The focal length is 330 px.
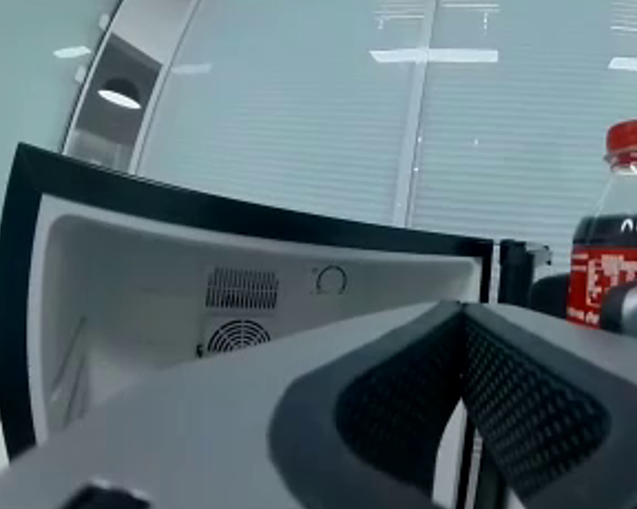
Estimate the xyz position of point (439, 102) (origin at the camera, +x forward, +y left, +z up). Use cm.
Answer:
(76.2, -29.2, 38.6)

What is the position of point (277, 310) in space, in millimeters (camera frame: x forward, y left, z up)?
(477, 54, -73)

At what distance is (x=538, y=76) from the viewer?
24.57 inches

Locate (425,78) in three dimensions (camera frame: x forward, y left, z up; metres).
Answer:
(0.780, -0.262, 0.466)

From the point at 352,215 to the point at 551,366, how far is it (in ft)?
2.70

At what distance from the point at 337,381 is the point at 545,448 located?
0.169ft

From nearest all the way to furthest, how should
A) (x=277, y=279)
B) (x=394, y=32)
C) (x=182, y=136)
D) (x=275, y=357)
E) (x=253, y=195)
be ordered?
(x=275, y=357)
(x=277, y=279)
(x=394, y=32)
(x=253, y=195)
(x=182, y=136)

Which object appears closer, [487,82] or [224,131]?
[487,82]

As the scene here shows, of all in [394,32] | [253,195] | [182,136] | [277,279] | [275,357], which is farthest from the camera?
[182,136]

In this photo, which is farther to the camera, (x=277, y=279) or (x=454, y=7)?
(x=454, y=7)

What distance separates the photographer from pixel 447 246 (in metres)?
0.32

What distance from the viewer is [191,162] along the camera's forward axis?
1207mm

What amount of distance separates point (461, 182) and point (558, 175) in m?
0.24

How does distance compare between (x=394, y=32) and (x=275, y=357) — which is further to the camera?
(x=394, y=32)

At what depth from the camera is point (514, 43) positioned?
2.137 ft

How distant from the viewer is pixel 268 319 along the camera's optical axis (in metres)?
0.47

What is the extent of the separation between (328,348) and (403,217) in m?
0.74

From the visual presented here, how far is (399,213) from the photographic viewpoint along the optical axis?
0.81 metres

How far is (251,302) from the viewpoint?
1.509 ft

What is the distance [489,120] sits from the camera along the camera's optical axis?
69.5 cm

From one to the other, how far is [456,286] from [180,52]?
1.50 metres

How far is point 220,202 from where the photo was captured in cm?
22.4

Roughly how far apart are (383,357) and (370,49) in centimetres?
100.5
